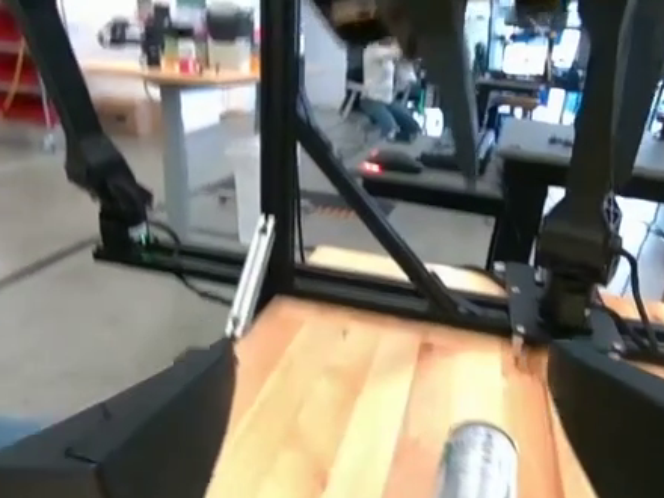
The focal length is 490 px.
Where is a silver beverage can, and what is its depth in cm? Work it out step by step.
Pixel: (477, 489)
Endpoints: (437, 482), (516, 485)
Span in pixels = sqrt((516 - 437)^2 + (485 - 482)^2) = 79 px
Real span: about 5.2 cm
Depth = focal length * real span / span in pixels = 490 * 5.2 / 79 = 32.3 cm
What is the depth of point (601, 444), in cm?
8.8
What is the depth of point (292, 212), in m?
0.593
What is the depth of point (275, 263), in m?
0.623
